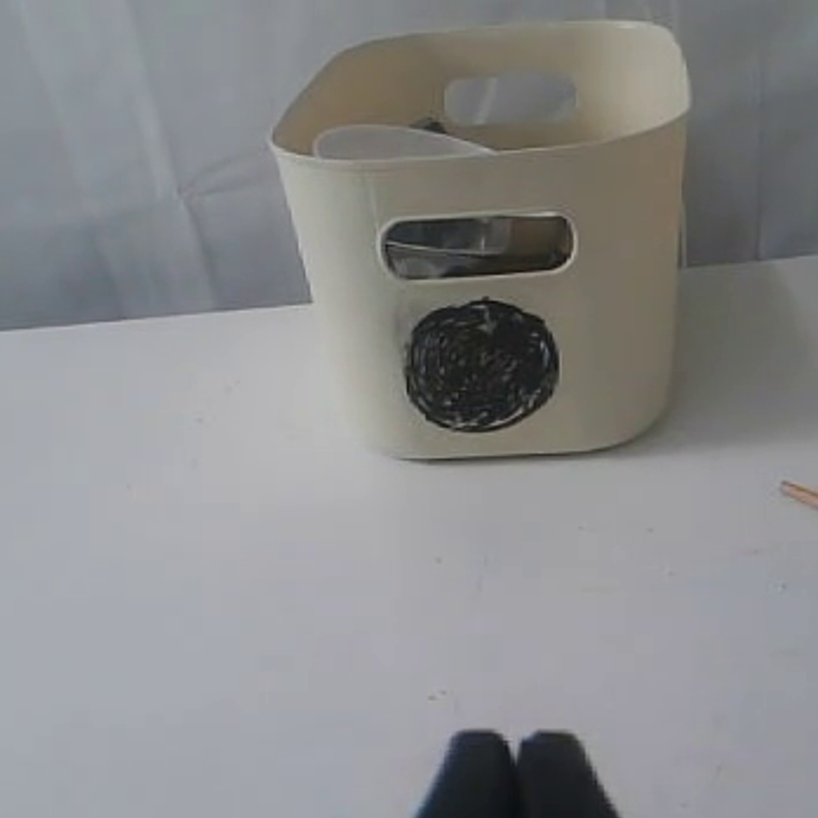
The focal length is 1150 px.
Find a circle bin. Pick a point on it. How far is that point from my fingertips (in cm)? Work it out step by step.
Where the fingertips would meet: at (514, 815), depth ≈ 12.0 cm
Circle bin: at (532, 346), depth ≈ 48.6 cm
Forward = object depth − fingertip depth = 48.6 − 12.0 = 36.6 cm
Right of the fingertips ≈ 1.3 cm
Down from the fingertips ≈ -9.9 cm
Total distance = √(forward² + right² + down²) = √(36.6² + 1.3² + (-9.9)²) = 37.9 cm
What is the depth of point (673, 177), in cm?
46.2
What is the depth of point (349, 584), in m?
0.458
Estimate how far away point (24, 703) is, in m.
0.411
